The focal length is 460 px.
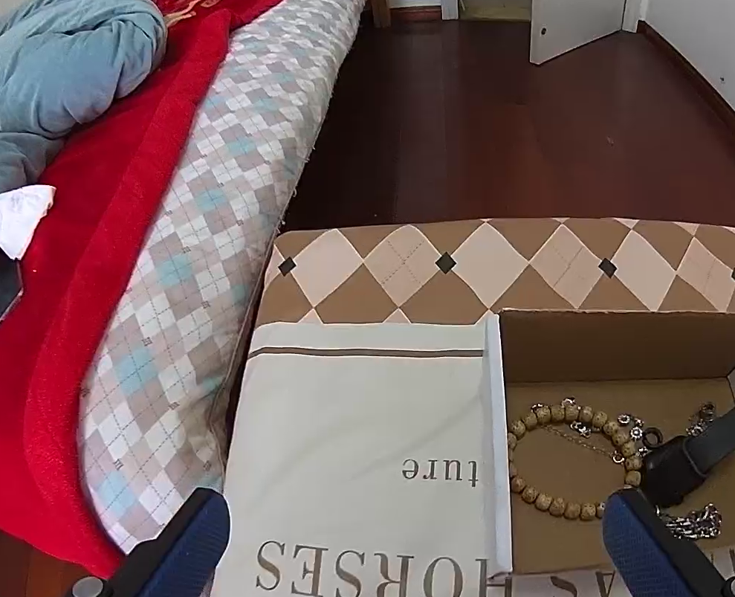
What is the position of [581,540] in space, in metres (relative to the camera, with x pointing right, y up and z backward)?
(0.112, -0.126, -0.197)

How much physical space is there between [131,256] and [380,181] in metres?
0.836

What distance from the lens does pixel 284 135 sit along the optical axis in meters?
0.496

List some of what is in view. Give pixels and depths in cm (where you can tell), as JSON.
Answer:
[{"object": "wooden bead bracelet", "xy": [548, 494]}, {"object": "open cardboard box", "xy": [634, 345], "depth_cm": 21.7}, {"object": "silver chain", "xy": [697, 521]}, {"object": "red blanket", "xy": [61, 315], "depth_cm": 29.2}, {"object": "black band watch", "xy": [701, 453]}]

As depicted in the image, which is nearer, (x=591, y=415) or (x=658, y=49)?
(x=591, y=415)

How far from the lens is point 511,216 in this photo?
97.5 cm

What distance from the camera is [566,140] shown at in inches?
44.70

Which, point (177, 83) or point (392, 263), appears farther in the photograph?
point (177, 83)

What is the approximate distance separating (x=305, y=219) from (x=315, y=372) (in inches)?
32.07

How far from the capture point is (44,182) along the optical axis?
0.468 m

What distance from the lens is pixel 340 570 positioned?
212 millimetres

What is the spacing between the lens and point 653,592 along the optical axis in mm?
65

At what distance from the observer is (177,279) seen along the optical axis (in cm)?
34.6

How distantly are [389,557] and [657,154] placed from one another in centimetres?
130.4

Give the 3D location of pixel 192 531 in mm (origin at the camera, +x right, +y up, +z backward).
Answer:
(-40, -49, -85)

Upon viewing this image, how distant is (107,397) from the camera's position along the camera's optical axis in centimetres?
27.6

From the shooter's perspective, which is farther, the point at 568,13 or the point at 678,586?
the point at 568,13

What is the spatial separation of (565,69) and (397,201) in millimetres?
962
